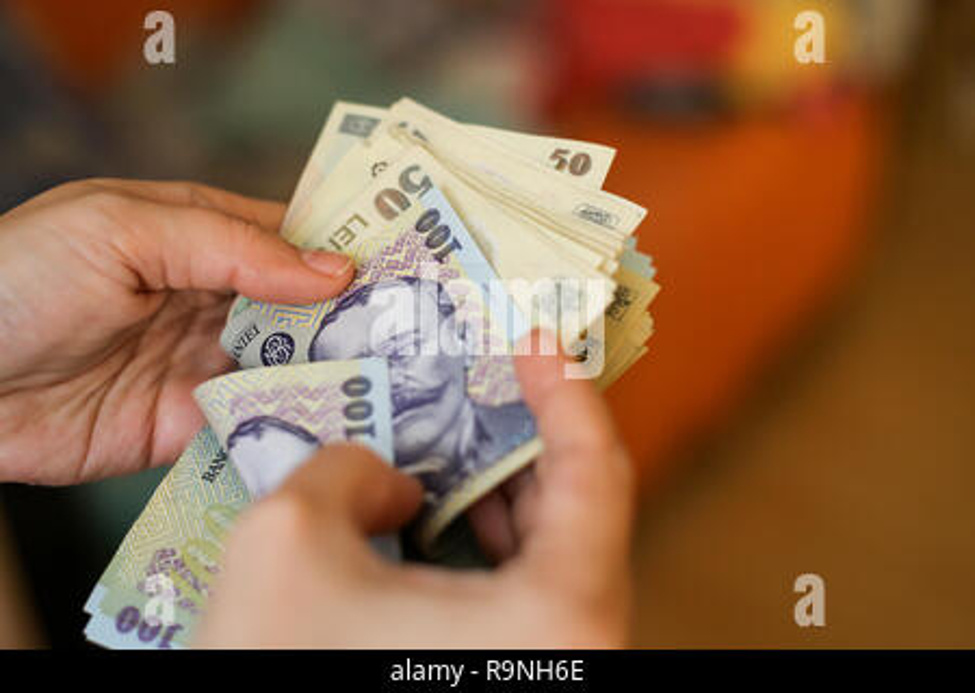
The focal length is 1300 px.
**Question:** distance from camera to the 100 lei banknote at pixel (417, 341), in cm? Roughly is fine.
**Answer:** 35 centimetres.

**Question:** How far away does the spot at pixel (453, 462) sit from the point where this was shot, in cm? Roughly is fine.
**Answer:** 34 centimetres.

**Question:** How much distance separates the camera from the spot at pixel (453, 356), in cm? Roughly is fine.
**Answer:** 34 centimetres.

